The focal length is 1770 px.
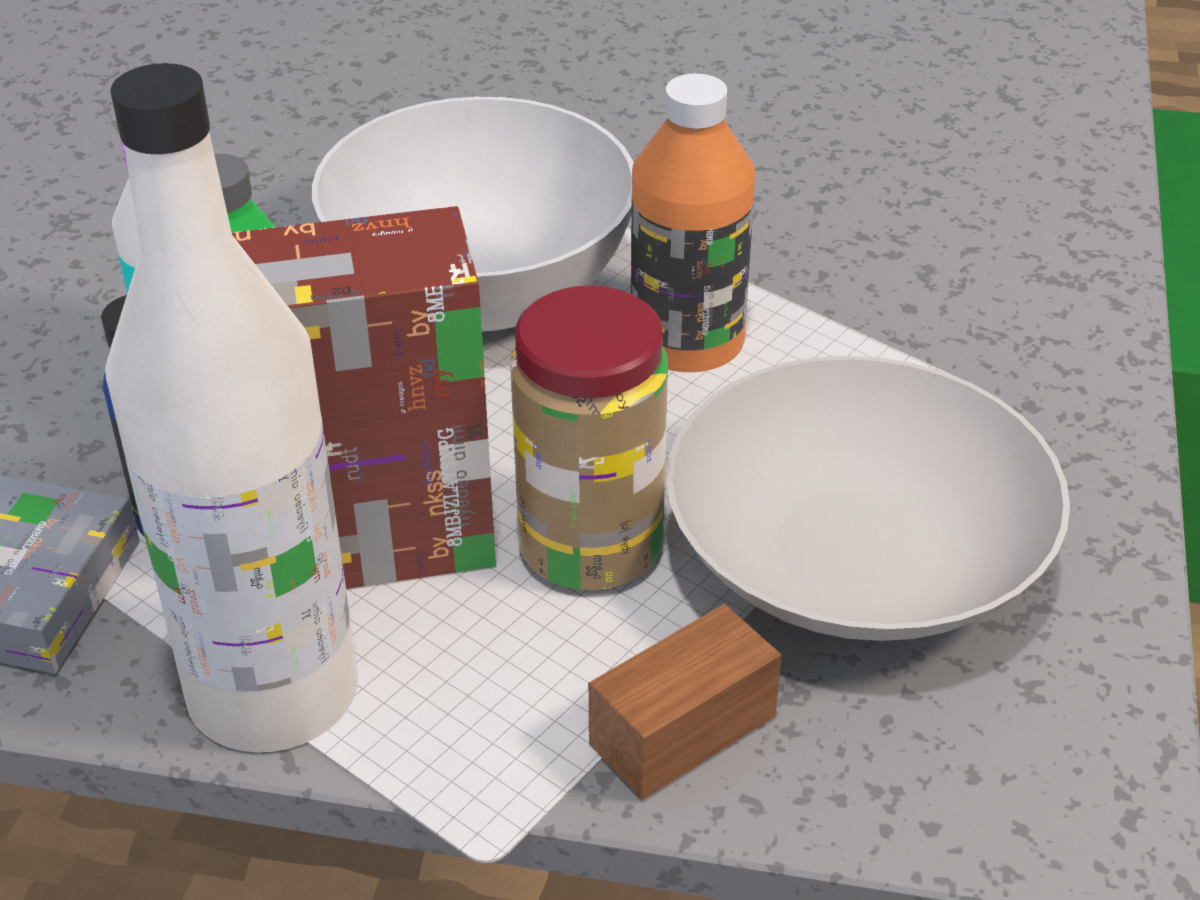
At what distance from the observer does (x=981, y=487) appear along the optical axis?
0.85m

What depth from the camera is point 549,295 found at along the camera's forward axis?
777 mm

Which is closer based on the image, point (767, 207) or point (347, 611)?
point (347, 611)

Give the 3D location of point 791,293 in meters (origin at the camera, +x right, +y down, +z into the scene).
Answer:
(0.109, -0.089, 1.002)

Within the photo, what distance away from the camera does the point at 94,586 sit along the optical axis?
0.81 metres

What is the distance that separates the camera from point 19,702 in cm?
78.0

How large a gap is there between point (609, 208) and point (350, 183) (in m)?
0.15

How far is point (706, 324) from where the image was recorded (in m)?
0.93

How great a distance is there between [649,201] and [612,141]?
0.11 metres

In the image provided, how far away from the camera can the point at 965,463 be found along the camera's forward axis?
0.86m

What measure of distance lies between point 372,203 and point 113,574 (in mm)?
286

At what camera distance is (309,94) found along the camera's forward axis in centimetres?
116.7

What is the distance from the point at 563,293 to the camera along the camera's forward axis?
0.78 metres

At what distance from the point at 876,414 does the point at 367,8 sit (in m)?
0.56

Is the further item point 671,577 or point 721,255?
point 721,255

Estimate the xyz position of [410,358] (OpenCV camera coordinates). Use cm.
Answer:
(-8.0, -3.9, 74.6)

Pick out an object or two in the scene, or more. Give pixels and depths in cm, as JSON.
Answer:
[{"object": "jar", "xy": [589, 436], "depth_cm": 75.6}, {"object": "bottle", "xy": [224, 444], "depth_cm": 64.1}]

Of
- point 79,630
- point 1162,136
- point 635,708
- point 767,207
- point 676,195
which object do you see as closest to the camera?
point 635,708
